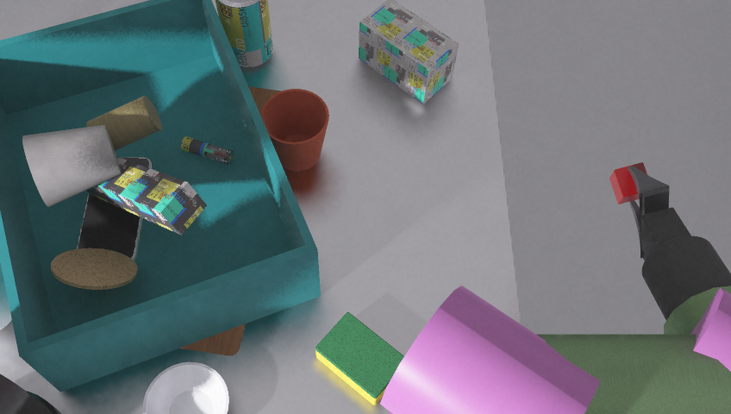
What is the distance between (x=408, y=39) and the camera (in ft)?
3.231

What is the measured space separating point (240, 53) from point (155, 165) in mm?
190

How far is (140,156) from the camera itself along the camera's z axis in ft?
3.173

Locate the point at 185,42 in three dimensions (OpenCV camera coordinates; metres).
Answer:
(-0.239, -0.219, 1.013)

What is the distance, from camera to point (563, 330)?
177.5 centimetres

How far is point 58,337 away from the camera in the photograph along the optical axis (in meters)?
0.725

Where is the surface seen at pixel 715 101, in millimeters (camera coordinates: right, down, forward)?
(978, -295, 2122)

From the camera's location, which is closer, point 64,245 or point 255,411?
point 255,411

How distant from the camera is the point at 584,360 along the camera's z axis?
0.532 m

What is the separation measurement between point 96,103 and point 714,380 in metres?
0.806

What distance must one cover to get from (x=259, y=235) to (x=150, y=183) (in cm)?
15.5

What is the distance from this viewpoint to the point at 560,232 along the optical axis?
190.4 centimetres

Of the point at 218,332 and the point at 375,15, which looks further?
the point at 375,15

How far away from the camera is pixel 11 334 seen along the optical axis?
850mm

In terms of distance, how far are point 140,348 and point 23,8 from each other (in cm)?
57.7

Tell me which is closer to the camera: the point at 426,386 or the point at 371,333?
the point at 426,386

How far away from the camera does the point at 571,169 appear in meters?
1.998
